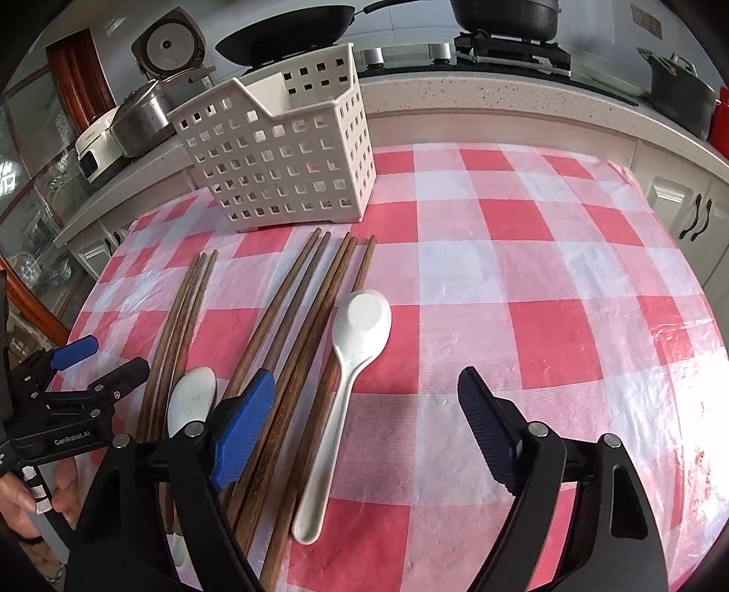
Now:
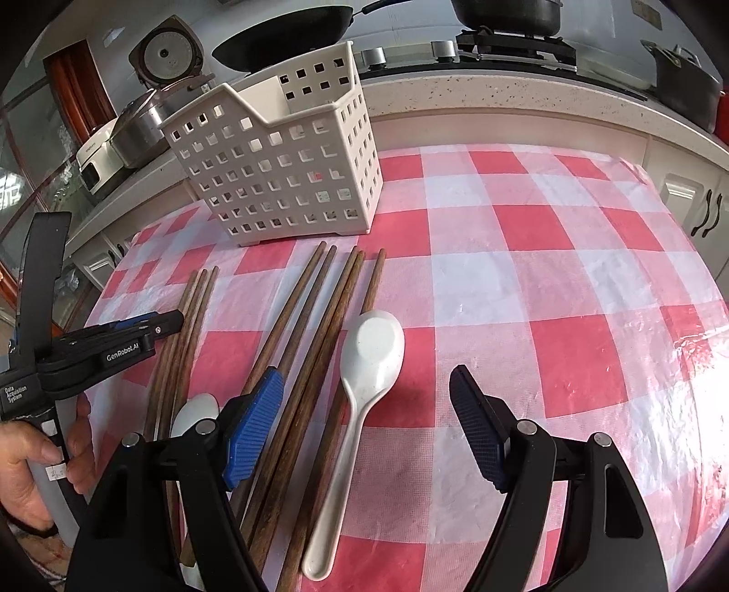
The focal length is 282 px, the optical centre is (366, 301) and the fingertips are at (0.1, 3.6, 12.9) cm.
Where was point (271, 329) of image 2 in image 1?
[268, 307]
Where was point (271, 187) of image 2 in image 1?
[272, 176]
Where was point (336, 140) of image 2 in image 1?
[335, 134]
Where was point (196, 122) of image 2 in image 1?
[204, 113]
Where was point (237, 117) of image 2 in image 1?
[244, 110]
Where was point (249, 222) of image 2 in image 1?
[249, 208]
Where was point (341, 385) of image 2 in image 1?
[333, 352]
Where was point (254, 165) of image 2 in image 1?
[257, 154]
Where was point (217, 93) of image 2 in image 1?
[226, 87]
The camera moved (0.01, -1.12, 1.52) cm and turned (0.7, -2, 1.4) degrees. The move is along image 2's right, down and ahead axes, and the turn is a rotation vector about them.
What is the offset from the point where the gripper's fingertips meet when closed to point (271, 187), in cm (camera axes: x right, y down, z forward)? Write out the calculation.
In image 1: (272, 176)
Lens distortion: too large to triangulate
Estimated depth ≈ 19.3 cm
Right of the camera ≈ -7.2 cm
Down from the camera ≈ -8.6 cm
From the fingertips = (right, down, depth) - fingertips = (-7.2, -8.6, 19.3) - (0.1, 3.6, 12.9) = (-7.3, -12.2, 6.4) cm
Would closing now pinch that exact spot? no
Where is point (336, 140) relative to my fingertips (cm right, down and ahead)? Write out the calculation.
In image 1: (335, 134)
Lens distortion: too large to triangulate
Estimated depth ≈ 15.5 cm
Right of the camera ≈ -1.8 cm
Down from the camera ≈ -10.0 cm
From the fingertips = (right, down, depth) - fingertips = (-1.8, -10.0, 15.5) - (0.1, 3.6, 12.9) = (-1.9, -13.6, 2.6) cm
Would closing now pinch that exact spot? no
